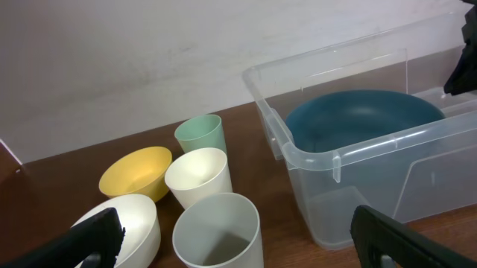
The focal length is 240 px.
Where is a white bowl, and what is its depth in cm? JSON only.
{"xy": [135, 205], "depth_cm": 32.7}
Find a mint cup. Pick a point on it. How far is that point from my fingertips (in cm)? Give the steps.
Where the fingertips would meet: pixel (237, 220), depth ≈ 9.5 cm
Mint cup: pixel (207, 138), depth ≈ 34.4 cm
Forward = object depth − fingertip depth = 34.4 − 9.5 = 24.9 cm
Right of the fingertips ≈ -4.4 cm
Down from the fingertips ≈ -2.9 cm
Straight-line distance = √(forward² + right² + down²) = √(24.9² + (-4.4)² + (-2.9)²) = 25.5 cm
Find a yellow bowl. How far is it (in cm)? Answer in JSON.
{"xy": [133, 176], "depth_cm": 43.0}
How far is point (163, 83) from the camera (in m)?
0.58
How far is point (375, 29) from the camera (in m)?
0.57
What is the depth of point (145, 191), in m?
0.34
